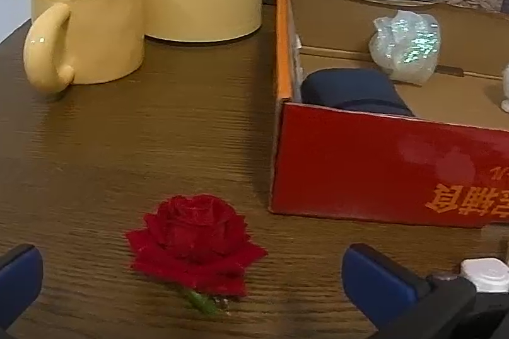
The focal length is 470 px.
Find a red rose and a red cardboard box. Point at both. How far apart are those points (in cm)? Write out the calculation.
Red rose: at (194, 244), depth ≈ 20.1 cm
Red cardboard box: at (467, 162), depth ≈ 21.4 cm
Gap in the image plane ≈ 14.5 cm
Depth gap = 21.4 - 20.1 = 1.3 cm
Distance = √(gap in the image plane² + depth gap²) = √(14.5² + 1.3²) = 14.6 cm
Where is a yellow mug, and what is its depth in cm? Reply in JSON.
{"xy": [86, 36], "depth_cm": 36.3}
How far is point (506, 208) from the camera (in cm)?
22.7
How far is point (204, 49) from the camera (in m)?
0.449
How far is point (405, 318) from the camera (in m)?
0.079
